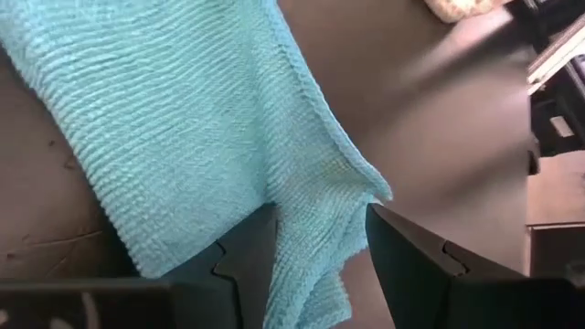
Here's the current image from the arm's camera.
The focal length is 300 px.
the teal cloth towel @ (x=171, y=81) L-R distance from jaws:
left by 0.05 metres
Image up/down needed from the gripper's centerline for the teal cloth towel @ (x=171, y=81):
up
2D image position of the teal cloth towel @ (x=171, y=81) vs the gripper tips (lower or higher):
higher
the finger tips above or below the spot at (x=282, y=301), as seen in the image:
above
